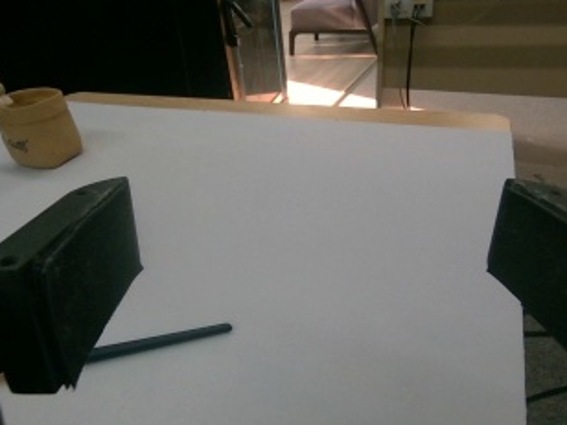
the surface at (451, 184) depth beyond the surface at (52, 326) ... 27.8 cm
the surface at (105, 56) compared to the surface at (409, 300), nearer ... the surface at (409, 300)
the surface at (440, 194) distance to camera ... 33.4 cm
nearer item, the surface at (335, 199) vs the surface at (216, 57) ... the surface at (335, 199)
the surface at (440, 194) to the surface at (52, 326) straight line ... 31.9 cm
